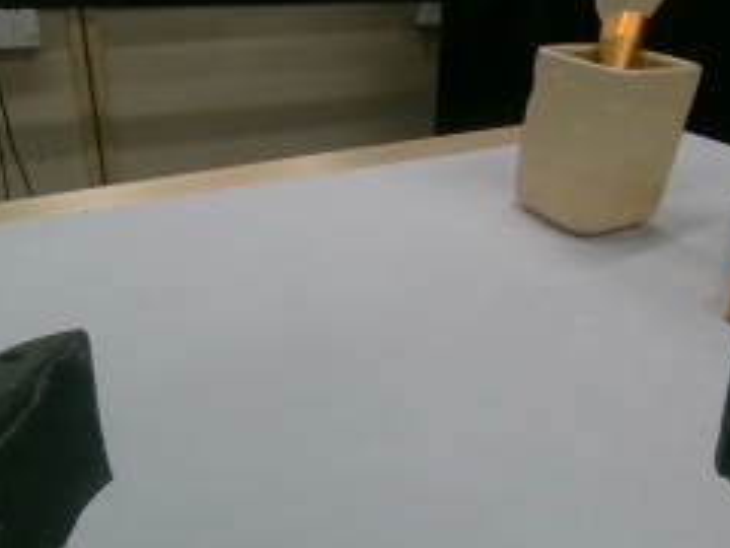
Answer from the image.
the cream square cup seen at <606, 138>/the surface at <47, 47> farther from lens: the surface at <47, 47>
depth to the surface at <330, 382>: 28.8 centimetres
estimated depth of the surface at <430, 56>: 190.7 centimetres
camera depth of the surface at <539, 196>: 45.8 centimetres
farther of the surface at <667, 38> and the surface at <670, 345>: the surface at <667, 38>
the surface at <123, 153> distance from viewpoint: 152.3 centimetres
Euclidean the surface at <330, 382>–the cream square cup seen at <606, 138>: 24.0 centimetres
